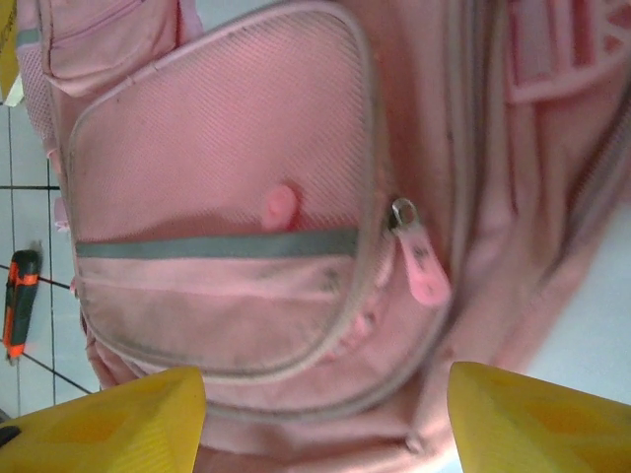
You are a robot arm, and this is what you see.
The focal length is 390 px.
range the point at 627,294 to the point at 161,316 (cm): 20
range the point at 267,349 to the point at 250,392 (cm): 3
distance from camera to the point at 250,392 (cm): 17
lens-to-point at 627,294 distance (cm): 14
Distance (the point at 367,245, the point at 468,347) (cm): 5
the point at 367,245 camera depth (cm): 13
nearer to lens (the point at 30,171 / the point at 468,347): point at 468,347
